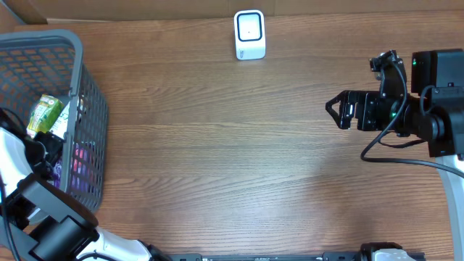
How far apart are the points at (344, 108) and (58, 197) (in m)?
0.459
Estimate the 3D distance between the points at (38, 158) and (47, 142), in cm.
6.4
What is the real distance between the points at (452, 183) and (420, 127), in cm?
7.7
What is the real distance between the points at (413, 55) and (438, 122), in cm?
12.2
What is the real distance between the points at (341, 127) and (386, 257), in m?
0.272
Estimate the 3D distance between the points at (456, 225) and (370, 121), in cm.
20.3
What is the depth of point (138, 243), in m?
0.688
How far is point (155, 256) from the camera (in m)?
0.704
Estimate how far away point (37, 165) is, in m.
0.723
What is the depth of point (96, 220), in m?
0.512
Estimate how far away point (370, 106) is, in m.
0.550
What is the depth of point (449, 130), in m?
0.393
